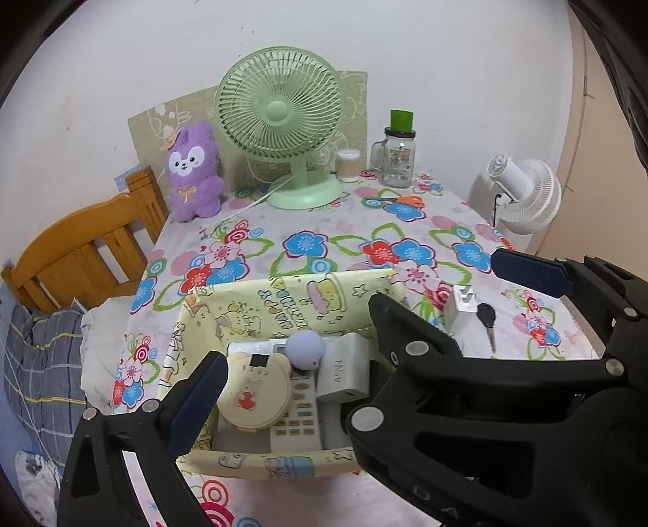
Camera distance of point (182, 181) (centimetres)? 44.0 centimetres
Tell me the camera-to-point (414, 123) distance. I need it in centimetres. 56.9 centimetres
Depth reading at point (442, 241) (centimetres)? 40.2 centimetres
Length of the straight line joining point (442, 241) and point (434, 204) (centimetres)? 14.0 centimetres
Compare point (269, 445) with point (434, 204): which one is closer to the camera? point (269, 445)
